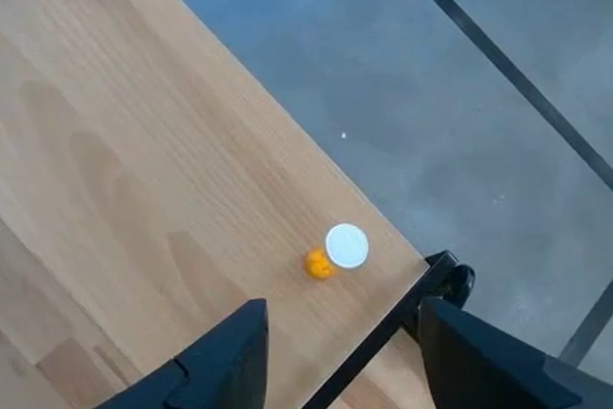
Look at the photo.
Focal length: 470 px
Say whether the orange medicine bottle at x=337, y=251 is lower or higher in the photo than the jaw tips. higher
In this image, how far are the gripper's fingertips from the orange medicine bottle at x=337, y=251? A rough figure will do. 0.16 metres
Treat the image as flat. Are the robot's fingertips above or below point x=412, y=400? above
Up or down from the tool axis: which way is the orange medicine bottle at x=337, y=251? down
